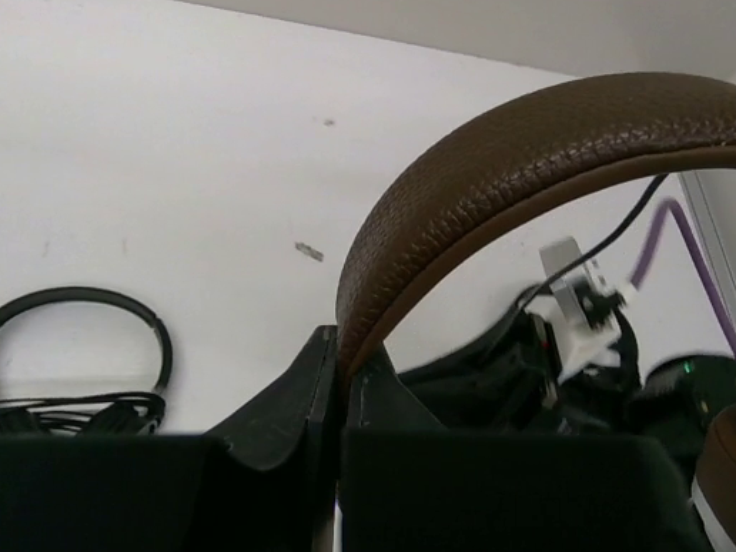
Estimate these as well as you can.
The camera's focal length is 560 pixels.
What is the distance between the camera and the surface at x=87, y=137? Tell me briefly.
Answer: About 54.3 cm.
how far is the slimmer black headset at x=66, y=307 from the surface at x=616, y=20 in real life
Tell me briefly.
Answer: 72.2 cm or so.
does the slimmer black headset at x=66, y=307 exceed 80 cm in distance from the camera
Answer yes or no.
Answer: no
In terms of depth, which comes first from the camera: the surface at x=521, y=14 or the brown headband at x=544, y=133? Answer in a sentence.
Answer: The brown headband at x=544, y=133 is nearer the lens.
Depth reading at the surface at x=293, y=293? Tell me briefly.
Answer: About 54.8 cm.
Which is more close to camera, the surface at x=616, y=20 or the surface at x=361, y=193? Tell me briefly.
Answer: The surface at x=361, y=193, it seems.
Depth estimate for the surface at x=652, y=153, please. Tell me briefly.
Answer: Estimated at 8.9 cm.
Depth to the surface at x=116, y=22, please. Tell me briefly.
Answer: Maybe 60.4 cm.
